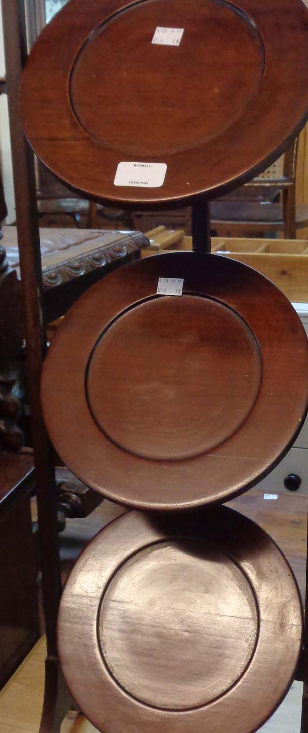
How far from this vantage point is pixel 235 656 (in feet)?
3.35

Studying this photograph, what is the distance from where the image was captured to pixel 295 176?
3.48m

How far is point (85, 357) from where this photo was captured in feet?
3.32

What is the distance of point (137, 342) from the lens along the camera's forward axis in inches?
39.9

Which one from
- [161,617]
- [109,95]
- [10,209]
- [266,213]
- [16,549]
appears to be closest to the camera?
[109,95]

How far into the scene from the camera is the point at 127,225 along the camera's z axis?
4089 millimetres

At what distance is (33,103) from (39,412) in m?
0.43

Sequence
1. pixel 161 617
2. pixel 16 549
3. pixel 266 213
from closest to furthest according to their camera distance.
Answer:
pixel 161 617 → pixel 16 549 → pixel 266 213

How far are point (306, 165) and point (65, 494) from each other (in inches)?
120

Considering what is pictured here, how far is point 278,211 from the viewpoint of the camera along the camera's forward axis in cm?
328

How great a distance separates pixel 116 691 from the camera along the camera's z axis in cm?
102

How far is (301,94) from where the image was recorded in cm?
82

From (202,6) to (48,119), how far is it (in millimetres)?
222

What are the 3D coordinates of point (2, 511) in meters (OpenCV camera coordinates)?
(-0.25, 0.24, 1.34)

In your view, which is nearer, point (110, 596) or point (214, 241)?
point (110, 596)

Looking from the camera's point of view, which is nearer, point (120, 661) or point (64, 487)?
point (120, 661)

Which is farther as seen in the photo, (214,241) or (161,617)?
(214,241)

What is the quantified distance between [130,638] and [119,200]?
0.59 m

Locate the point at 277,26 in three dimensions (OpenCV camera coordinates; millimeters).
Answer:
(135, -369, 857)

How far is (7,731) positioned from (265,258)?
161cm

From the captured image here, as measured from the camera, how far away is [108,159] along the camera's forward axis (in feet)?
2.79

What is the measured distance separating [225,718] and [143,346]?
458 mm

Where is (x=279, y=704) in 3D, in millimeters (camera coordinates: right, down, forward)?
(148, 396, 953)
